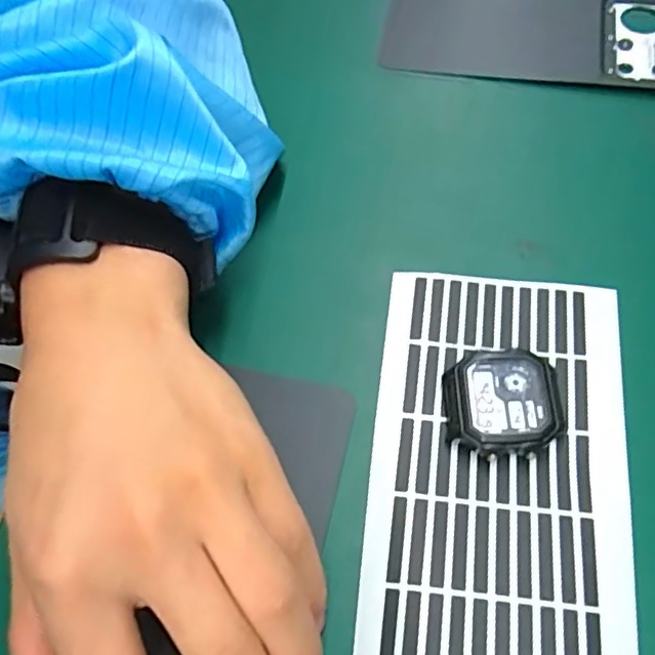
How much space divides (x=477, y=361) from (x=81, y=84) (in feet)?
0.552

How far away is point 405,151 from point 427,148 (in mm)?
11

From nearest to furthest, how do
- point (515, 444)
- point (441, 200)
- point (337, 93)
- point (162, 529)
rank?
point (162, 529)
point (515, 444)
point (441, 200)
point (337, 93)

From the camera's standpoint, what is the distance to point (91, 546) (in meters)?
0.160

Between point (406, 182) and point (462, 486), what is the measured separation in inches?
6.00

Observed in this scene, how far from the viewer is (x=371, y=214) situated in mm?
291

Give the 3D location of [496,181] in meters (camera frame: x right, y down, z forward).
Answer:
(0.080, -0.068, 0.286)

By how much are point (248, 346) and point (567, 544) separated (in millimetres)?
144

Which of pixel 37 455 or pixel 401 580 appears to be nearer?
pixel 37 455

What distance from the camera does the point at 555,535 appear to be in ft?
0.669

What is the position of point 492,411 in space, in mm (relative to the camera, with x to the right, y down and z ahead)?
(62, 32, 221)

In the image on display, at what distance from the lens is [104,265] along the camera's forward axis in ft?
0.696

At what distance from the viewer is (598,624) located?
0.186 metres

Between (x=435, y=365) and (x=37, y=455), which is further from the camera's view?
(x=435, y=365)

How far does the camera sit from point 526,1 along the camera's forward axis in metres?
0.331

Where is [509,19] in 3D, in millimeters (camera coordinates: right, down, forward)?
(97, -161, 325)

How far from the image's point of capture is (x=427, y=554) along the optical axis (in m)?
0.204

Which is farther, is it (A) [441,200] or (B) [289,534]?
(A) [441,200]

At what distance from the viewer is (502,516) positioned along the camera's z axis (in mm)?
210

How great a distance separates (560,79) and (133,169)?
0.218 metres

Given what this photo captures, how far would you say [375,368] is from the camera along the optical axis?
0.789 ft

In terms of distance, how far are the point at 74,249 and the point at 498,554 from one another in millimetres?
176

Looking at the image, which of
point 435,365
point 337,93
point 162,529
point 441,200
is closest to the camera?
point 162,529
